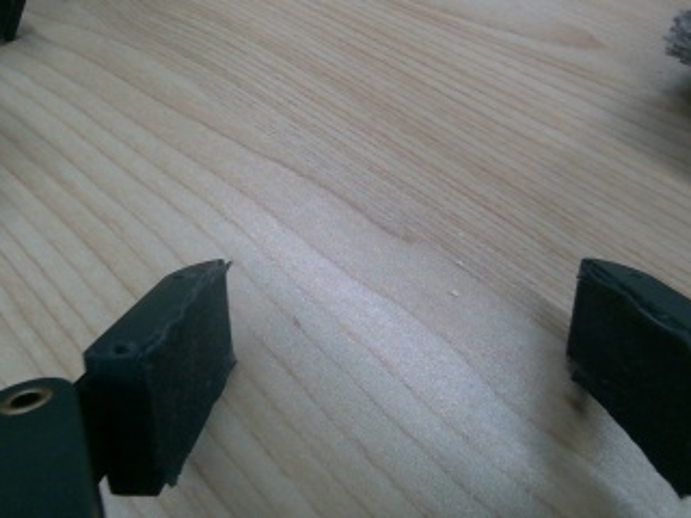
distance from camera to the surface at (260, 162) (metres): 0.131
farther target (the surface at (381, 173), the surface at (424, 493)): surface at (381, 173)
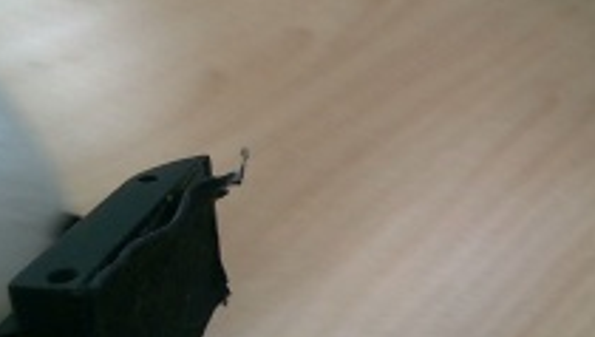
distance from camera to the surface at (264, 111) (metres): 0.231
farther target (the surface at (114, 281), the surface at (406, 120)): surface at (406, 120)
